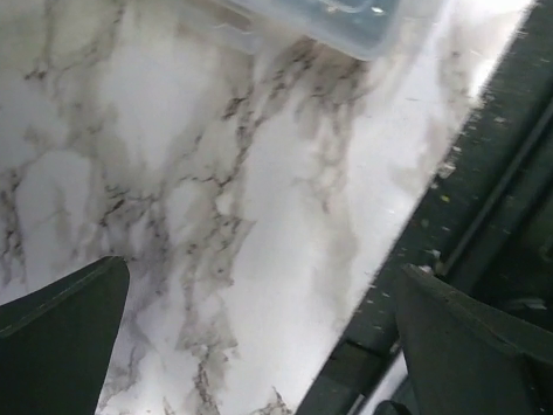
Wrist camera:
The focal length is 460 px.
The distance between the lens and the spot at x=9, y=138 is 27.6 cm.
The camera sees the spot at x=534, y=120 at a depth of 19.5 cm.
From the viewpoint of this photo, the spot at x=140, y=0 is 22.0 cm away.
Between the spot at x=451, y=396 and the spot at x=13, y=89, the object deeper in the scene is the spot at x=13, y=89.
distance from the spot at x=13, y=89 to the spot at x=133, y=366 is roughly 20.1 cm
